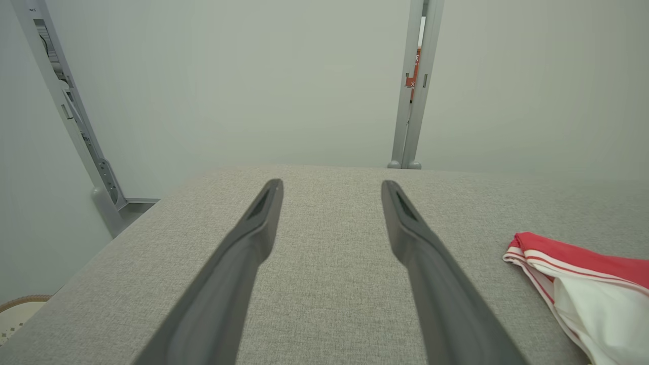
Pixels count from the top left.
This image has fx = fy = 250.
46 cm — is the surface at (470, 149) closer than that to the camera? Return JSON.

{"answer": false}

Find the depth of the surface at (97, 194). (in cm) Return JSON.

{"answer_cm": 64.1}

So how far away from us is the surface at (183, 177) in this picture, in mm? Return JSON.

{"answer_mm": 852}

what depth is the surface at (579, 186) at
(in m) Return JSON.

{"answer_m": 0.406}

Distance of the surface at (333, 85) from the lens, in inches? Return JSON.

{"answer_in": 27.4}

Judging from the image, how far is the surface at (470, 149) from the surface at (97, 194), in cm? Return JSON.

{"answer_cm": 107.0}

